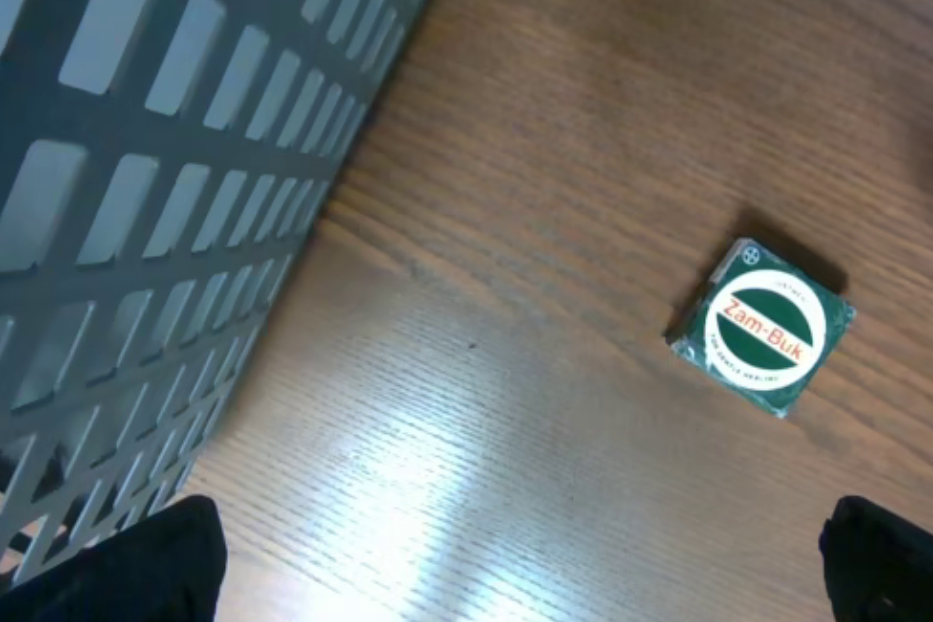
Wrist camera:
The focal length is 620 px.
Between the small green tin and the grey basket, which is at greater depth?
small green tin
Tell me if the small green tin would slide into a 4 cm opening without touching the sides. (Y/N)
N
